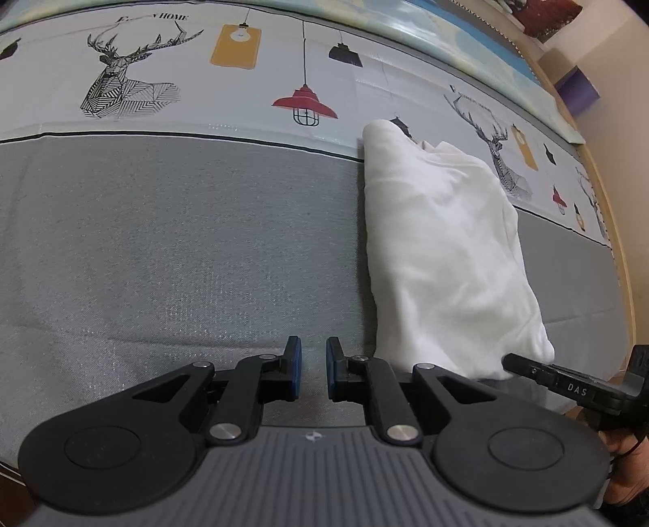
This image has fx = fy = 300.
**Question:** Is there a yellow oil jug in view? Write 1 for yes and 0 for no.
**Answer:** 0

